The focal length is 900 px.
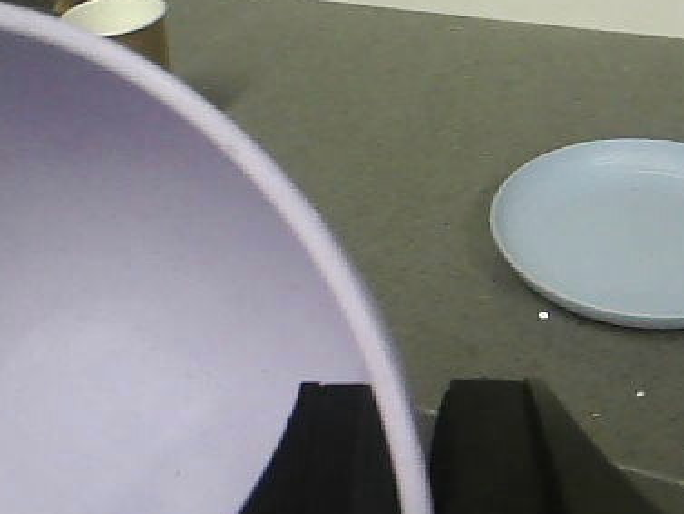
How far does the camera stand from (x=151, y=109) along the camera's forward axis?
0.135 m

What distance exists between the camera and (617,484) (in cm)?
9.2

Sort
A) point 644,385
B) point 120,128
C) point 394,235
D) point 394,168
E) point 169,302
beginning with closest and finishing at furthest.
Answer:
1. point 120,128
2. point 169,302
3. point 644,385
4. point 394,235
5. point 394,168

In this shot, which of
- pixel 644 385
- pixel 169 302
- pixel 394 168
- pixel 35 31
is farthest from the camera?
pixel 394 168

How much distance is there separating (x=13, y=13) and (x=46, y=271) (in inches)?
2.56

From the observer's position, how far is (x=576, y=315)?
609 mm

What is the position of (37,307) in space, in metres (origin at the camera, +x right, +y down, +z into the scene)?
(-0.058, 0.009, 0.179)

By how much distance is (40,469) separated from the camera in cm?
18.2

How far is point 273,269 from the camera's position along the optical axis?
15.0 centimetres

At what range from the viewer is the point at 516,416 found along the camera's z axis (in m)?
0.109

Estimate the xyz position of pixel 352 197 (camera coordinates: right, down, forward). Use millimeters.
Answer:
(9, -50, 755)

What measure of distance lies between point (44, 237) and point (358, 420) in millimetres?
85

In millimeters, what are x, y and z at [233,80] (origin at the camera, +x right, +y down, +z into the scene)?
(-115, -187, 961)

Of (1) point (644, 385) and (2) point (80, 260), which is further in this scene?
(1) point (644, 385)

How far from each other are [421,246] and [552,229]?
0.329ft

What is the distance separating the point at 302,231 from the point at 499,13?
1003 millimetres

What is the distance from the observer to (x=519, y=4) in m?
1.034

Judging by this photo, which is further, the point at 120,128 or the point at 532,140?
the point at 532,140

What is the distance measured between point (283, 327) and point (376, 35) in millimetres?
907

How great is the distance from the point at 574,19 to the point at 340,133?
1.167 ft

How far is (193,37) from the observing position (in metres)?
1.067

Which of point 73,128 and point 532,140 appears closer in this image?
point 73,128

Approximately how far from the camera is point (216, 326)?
0.547 feet
